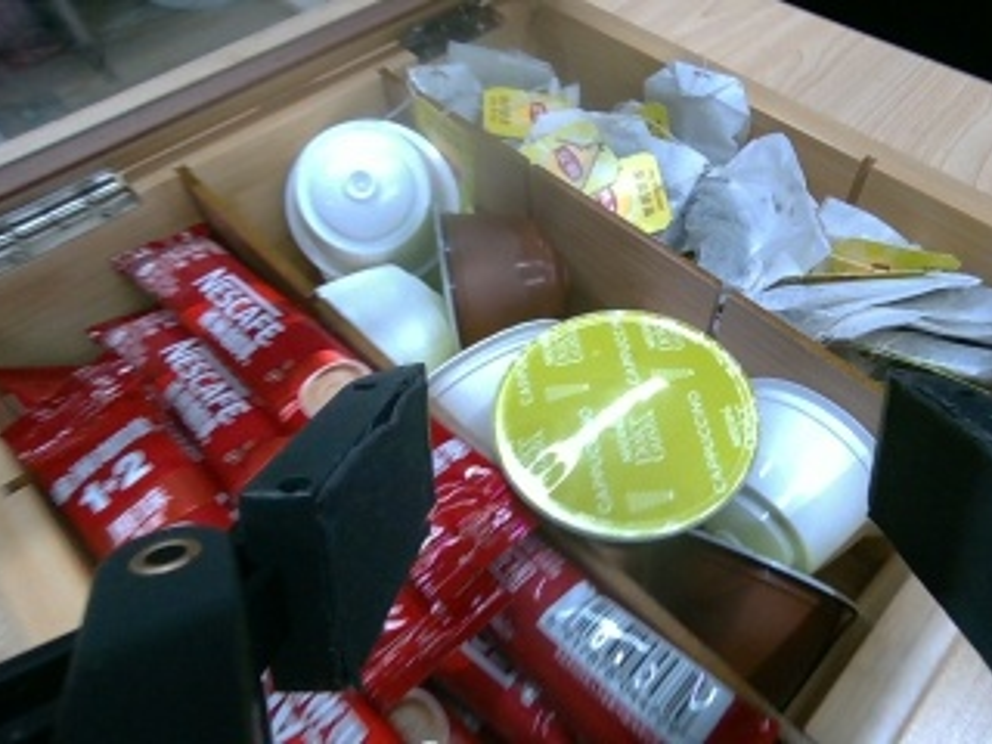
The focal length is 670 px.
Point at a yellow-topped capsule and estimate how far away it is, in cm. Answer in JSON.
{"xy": [624, 423], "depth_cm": 12.9}
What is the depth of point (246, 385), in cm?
15.0
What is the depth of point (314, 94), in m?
0.207
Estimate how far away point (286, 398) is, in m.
0.140
